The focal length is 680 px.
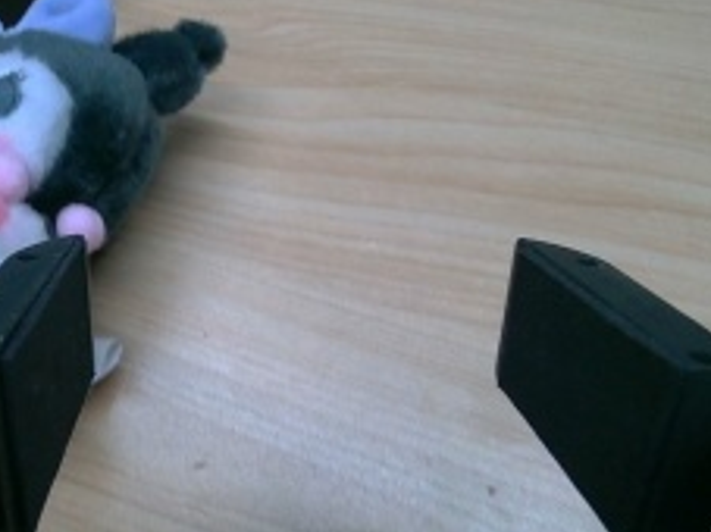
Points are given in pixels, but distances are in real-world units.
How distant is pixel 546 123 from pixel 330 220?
0.079 metres

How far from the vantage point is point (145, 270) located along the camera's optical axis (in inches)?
6.45

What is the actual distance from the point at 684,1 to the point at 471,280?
0.545ft

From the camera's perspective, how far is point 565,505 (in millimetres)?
140

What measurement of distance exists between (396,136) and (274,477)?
110mm

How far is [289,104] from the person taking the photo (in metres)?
0.210

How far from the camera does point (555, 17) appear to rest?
0.841 ft

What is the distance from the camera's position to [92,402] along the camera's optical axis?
0.140 m

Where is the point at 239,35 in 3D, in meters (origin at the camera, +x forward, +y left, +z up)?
(0.232, 0.040, 0.080)

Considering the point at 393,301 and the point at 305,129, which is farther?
the point at 305,129

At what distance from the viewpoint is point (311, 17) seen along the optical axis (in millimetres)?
243

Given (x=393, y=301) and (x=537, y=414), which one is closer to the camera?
(x=537, y=414)

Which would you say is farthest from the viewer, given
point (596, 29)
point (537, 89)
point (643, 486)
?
point (596, 29)

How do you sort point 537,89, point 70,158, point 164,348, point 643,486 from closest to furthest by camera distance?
point 643,486
point 70,158
point 164,348
point 537,89

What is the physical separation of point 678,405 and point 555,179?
0.441ft

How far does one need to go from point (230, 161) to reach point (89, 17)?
5.5 centimetres

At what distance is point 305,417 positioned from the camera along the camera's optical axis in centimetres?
14.5

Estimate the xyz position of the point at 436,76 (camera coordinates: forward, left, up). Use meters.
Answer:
(0.226, -0.025, 0.061)

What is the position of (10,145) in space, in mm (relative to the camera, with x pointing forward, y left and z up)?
(122, 66, 23)

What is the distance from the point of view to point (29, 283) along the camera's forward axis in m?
0.077

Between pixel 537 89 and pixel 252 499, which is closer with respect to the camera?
pixel 252 499

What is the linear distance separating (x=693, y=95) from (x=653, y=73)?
14mm

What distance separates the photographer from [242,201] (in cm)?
18.2
